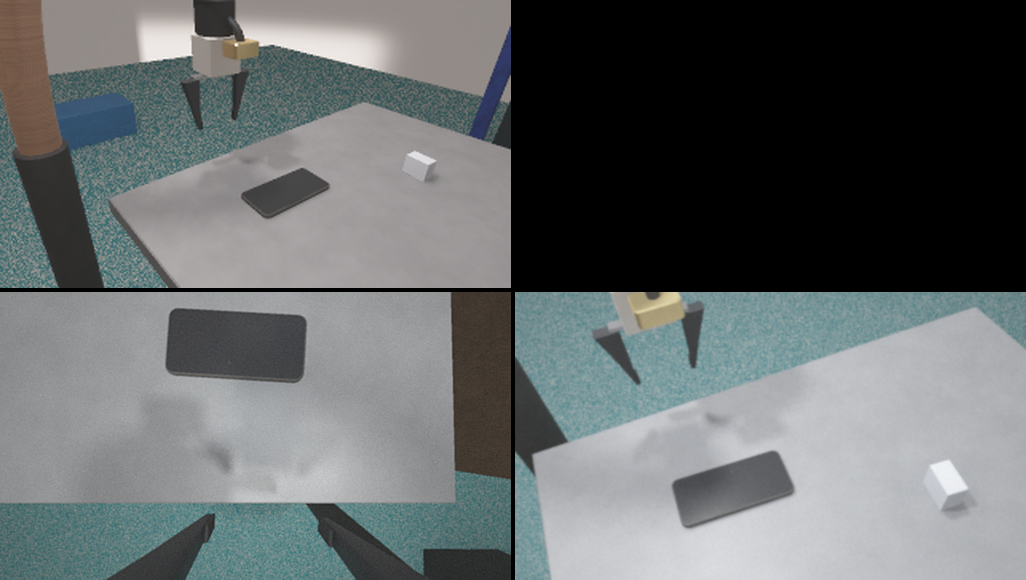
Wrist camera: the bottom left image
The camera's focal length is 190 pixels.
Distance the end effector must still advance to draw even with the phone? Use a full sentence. Measured along the approach axis, the fingertips are short of the phone by 2.7 in.
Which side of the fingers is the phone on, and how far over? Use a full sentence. The sideways correction needed to align the end effector with the phone is 1.1 in to the left.
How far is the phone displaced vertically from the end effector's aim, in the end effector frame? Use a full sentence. In the tool frame, the up-or-down offset from the tool line to the phone is 6.1 in up.
